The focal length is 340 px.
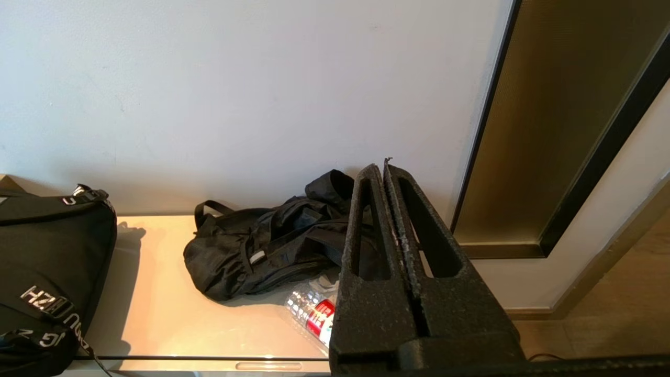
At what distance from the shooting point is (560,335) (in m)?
1.328

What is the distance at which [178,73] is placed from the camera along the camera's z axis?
0.571 m

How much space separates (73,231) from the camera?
639mm

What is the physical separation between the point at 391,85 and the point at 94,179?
0.713 m

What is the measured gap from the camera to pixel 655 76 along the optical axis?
21.21 inches

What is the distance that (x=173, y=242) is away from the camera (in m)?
0.799

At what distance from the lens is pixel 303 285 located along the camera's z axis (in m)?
0.636

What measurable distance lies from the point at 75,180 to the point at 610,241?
1372mm

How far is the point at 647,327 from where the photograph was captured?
4.393 feet

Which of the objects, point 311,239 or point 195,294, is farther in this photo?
point 195,294

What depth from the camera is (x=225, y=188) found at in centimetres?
78.7

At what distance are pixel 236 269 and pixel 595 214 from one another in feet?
2.792

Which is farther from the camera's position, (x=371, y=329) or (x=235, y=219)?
(x=235, y=219)

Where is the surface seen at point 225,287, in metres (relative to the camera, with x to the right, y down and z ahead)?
(-0.213, 0.178, 0.634)

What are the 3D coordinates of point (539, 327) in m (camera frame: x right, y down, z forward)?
(0.815, 0.539, 1.351)

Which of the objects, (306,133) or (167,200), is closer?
(306,133)

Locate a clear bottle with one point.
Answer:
[308,312]

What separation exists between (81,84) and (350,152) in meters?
0.505
